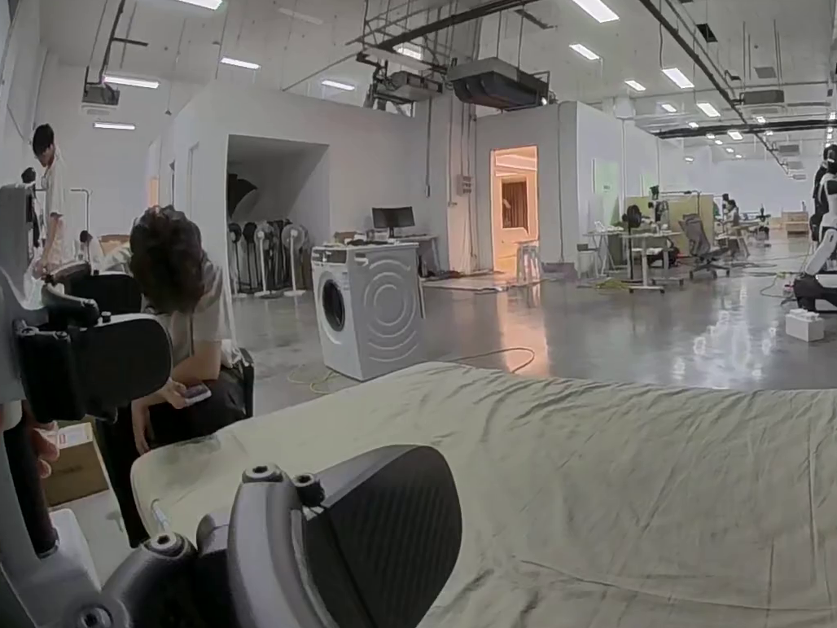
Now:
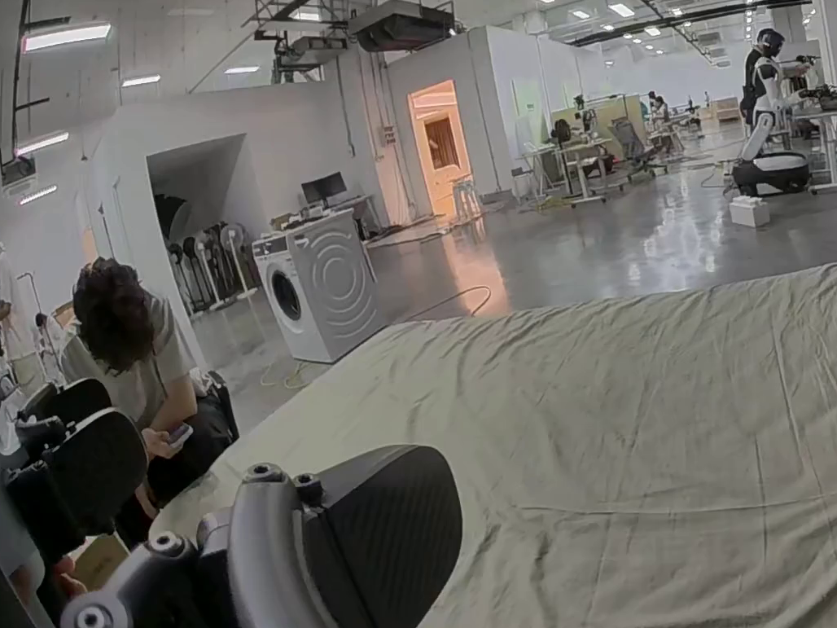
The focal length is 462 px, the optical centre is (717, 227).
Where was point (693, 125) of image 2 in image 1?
[761, 233]
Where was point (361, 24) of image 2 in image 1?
[460, 74]
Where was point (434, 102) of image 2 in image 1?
[515, 163]
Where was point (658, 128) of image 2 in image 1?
[726, 230]
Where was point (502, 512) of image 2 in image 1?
[499, 559]
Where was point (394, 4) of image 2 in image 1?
[494, 62]
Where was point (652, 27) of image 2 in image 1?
[735, 131]
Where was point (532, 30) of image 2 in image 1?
[620, 114]
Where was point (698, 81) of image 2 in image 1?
[773, 191]
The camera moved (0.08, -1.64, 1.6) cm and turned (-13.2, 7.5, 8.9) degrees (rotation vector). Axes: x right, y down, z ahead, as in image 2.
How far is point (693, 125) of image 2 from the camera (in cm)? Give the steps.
Same point in image 1: (761, 233)
Lens distortion: small
With the camera's turn undone = (761, 233) rotated by (13.2, -7.5, -8.9) degrees = (693, 123)
Shift in y = 123 − 125 = -2 px, too small to triangulate
Estimated depth ≈ 736.4 cm
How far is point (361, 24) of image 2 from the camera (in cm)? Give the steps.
Same point in image 1: (460, 74)
Lens distortion: too large to triangulate
Estimated depth ≈ 511.9 cm
